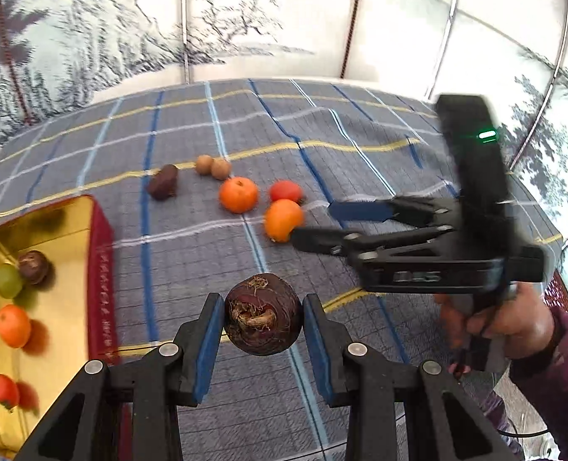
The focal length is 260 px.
<question>Say the depth of the dark brown round fruit at pixel <261, 319>.
(A) 5.8 cm (B) 10.5 cm</question>
<answer>(B) 10.5 cm</answer>
<question>Say the depth of point <297, 266>.
(A) 7.1 cm (B) 12.9 cm (C) 23.3 cm</question>
<answer>(C) 23.3 cm</answer>
<question>Say the depth of point <265, 420>.
(A) 5.4 cm (B) 8.9 cm (C) 24.2 cm (D) 14.7 cm</question>
<answer>(D) 14.7 cm</answer>
<question>Say the depth of point <59, 330>.
(A) 7.5 cm (B) 15.2 cm</question>
<answer>(B) 15.2 cm</answer>
